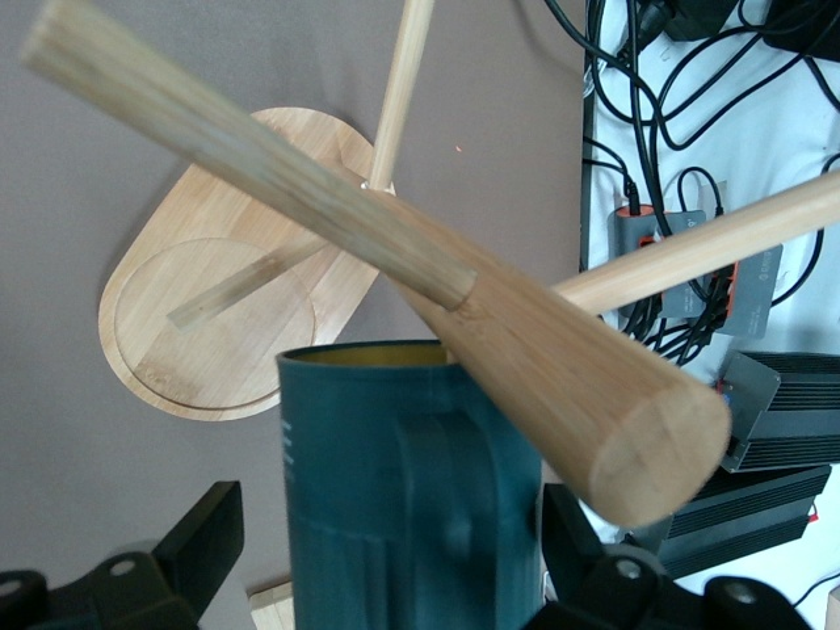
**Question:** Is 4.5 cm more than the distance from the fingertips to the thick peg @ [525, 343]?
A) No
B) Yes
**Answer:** A

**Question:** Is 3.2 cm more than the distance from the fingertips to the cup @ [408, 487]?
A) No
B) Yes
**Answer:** A

